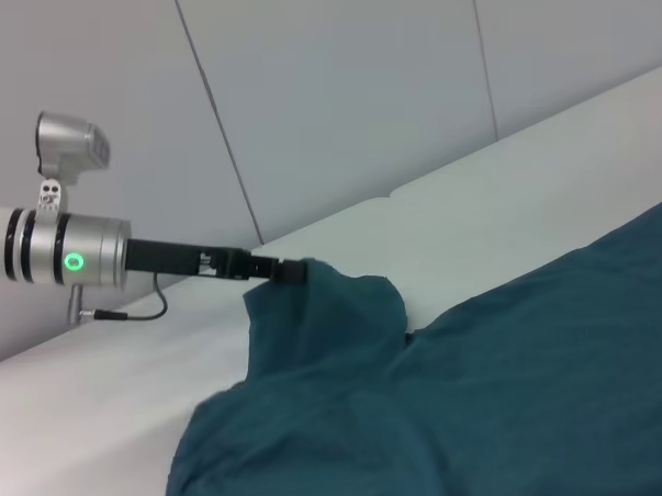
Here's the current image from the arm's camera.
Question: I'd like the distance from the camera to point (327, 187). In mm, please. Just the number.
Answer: 909

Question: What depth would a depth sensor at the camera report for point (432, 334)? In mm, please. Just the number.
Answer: 558

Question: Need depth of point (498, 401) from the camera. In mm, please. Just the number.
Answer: 451

